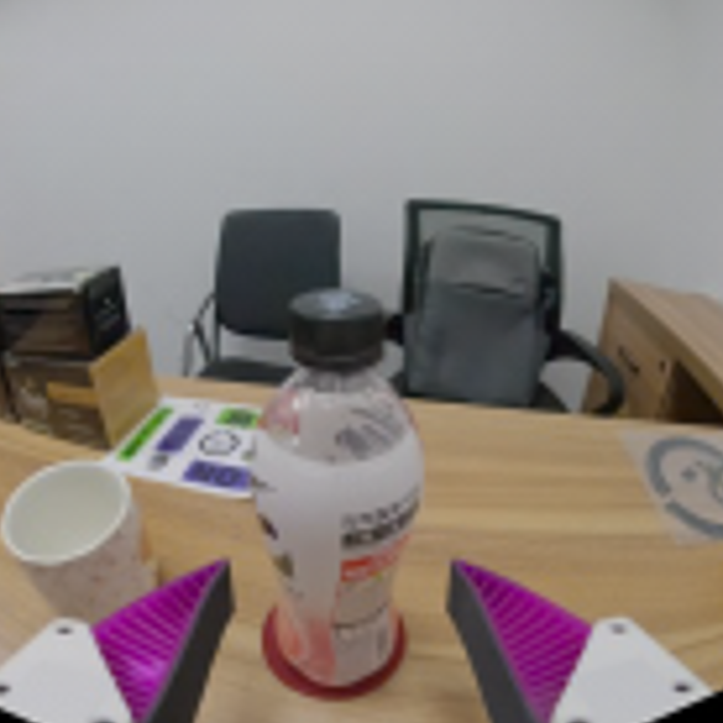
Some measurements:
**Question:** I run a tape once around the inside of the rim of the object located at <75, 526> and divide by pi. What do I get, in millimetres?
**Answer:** 84

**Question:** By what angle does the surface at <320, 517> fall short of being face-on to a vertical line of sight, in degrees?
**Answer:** 82

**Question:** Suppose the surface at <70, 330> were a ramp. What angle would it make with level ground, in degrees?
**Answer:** 89

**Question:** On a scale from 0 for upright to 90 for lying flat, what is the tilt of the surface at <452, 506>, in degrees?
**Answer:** 90

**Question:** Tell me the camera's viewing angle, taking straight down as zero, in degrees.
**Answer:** 64

